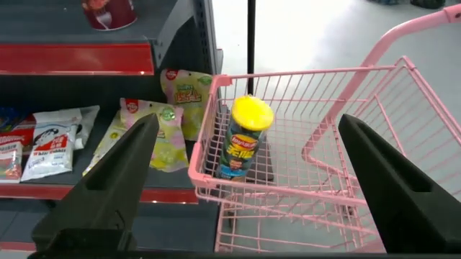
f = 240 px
Q: Would shifting the red can at pixel x=111, y=14 a little to the left in the picture bring it closer to the yellow-green pouch at pixel x=186, y=85 there?
A: no
Q: Suppose a depth-based mist overlay is applied to the picture. Which of the red can at pixel x=111, y=14 or the yellow-green pouch at pixel x=186, y=85 would be hidden less by the mist?
A: the red can
Q: In a depth image where larger numbers mean farther from the camera, which would have the larger value, the yellow-green pouch at pixel x=186, y=85 or the red can at pixel x=111, y=14?
A: the yellow-green pouch
Q: Suppose someone exchanges the positions of the yellow-green pouch at pixel x=186, y=85 and the red can at pixel x=111, y=14; where would the red can at pixel x=111, y=14 sit relative to the yellow-green pouch at pixel x=186, y=85 in the photo, right or left?
A: right
Q: Sweeping upward from the bottom border of the picture, would the yellow-green pouch at pixel x=186, y=85 be reached after the red can at pixel x=111, y=14?
A: no
